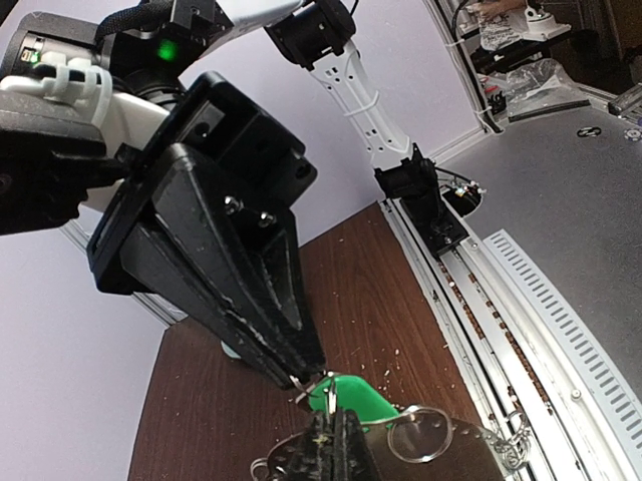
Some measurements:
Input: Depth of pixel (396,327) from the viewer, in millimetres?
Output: About 471 millimetres from the camera.
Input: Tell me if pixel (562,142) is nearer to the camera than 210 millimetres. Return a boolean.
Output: False
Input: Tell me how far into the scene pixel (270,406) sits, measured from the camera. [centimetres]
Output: Estimated at 48.7 centimetres.
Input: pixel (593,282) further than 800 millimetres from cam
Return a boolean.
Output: False
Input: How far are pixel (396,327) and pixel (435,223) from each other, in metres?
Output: That's roughly 0.197 metres.
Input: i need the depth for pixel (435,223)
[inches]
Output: 21.9 inches from the camera.
